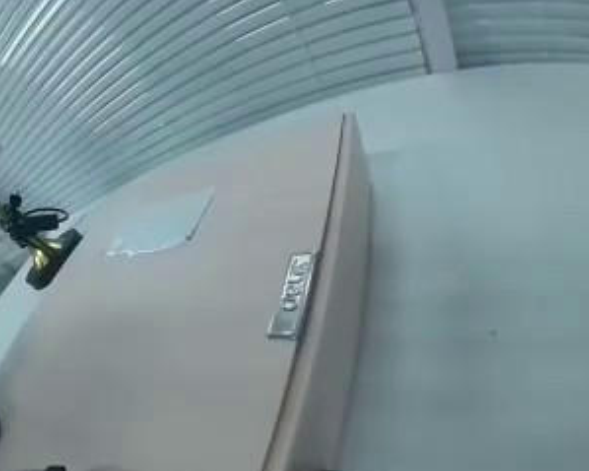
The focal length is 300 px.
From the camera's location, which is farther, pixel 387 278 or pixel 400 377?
pixel 387 278

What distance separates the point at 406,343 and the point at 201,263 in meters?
0.10

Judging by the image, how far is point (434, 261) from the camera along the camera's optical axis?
17.5 cm

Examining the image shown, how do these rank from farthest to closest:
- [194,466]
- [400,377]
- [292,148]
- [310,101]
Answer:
[310,101], [292,148], [400,377], [194,466]

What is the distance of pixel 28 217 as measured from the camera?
0.35 metres

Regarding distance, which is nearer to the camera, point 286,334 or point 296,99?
point 286,334

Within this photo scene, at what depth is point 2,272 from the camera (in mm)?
1298

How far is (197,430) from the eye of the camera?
6.3 cm

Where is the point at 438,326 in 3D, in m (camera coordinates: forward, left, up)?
(0.143, -0.071, -0.039)

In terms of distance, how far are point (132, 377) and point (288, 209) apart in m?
0.09

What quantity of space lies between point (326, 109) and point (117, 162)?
16.51 inches

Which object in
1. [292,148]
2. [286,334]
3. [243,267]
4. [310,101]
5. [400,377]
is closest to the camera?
[286,334]

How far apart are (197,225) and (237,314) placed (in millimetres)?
55

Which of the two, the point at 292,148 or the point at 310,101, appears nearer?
the point at 292,148

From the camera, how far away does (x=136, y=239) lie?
13.9 centimetres

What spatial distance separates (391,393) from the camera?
0.12 metres

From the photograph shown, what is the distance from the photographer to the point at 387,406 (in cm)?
11.9

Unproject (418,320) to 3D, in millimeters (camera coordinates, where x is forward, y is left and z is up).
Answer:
(149, -63, -38)

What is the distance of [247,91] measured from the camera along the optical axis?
462 mm

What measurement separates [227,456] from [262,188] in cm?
10.9

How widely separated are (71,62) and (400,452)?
66.0 cm

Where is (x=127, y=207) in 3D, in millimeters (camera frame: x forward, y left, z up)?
(177, 106, 23)

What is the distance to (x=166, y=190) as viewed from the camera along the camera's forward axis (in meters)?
0.17
